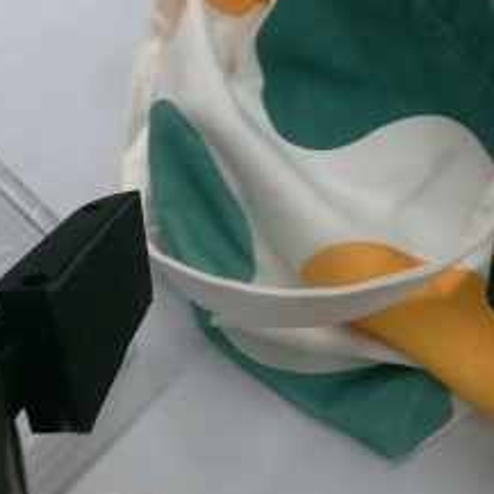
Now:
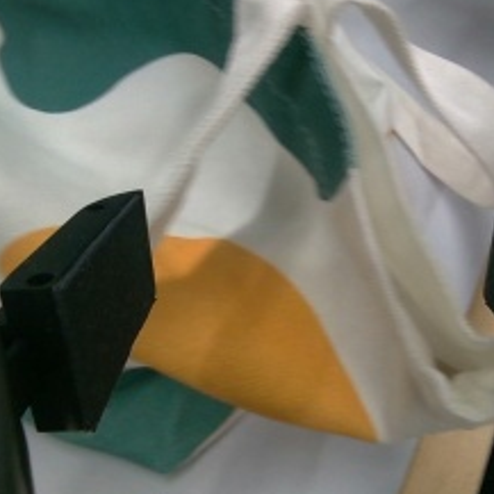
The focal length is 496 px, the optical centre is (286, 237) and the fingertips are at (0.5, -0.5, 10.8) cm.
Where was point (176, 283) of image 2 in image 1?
[442, 300]
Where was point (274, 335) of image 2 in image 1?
out of view
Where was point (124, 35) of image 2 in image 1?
[379, 94]
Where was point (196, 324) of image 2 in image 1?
[461, 335]
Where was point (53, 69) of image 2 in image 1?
[312, 114]
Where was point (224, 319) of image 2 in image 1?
[481, 336]
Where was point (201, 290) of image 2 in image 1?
[462, 309]
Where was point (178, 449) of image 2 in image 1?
[408, 440]
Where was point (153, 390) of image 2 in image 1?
[395, 385]
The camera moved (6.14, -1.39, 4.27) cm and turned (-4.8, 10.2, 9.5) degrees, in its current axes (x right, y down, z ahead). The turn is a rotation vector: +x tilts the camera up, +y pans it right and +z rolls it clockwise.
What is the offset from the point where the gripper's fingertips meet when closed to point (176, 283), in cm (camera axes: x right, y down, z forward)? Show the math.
Match in image 1: (442, 300)
Lens distortion: small
Corrected for the turn = (442, 300) rotated by (4.8, -10.2, -9.5) degrees = (353, 238)
Parallax in x = 353 - 176 = 177 px
Pixels from centre = 353 - 286 = 67 px
Depth = (focal length * move right - pixels from centre * move ahead) / parallax = (496 * 6.14 - 67 * 4.27) / 177 = (3045.44 - 286.09) / 177 = 2759.35 / 177 = 15.6 cm
Right of the camera = (x - centre x) * depth / focal length = (176 - 286) * 15.6 / 496 = -3.5 cm
Down from the camera = (y - centre y) * depth / focal length = (283 - 237) * 15.6 / 496 = 1.4 cm
Offset = (right, down, depth) - fingertips = (-3.5, 1.4, 15.6) - (0.5, -0.5, 10.8) = (-4.0, 1.9, 4.8) cm
Would the fingertips close on that exact spot? no
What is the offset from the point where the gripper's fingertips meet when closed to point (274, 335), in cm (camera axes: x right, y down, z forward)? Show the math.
Match in image 1: out of view, so can't triangulate
Estimated depth: about 15.8 cm
Right of the camera = (x - centre x) * depth / focal length = (274 - 286) * 15.8 / 496 = -0.4 cm
Down from the camera = (y - centre y) * depth / focal length = (335 - 237) * 15.8 / 496 = 3.1 cm
Offset = (right, down, depth) - fingertips = (-0.4, 3.1, 15.8) - (0.5, -0.5, 10.8) = (-0.9, 3.6, 5.0) cm
Would the fingertips close on that exact spot? no
